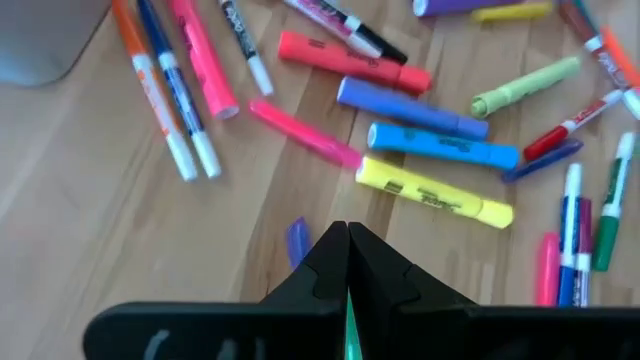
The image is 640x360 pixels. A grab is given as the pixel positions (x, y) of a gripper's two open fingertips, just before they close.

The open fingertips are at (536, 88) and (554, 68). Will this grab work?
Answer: No

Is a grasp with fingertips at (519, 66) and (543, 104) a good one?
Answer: Yes

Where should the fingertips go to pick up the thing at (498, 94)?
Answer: [[511, 71], [534, 107]]

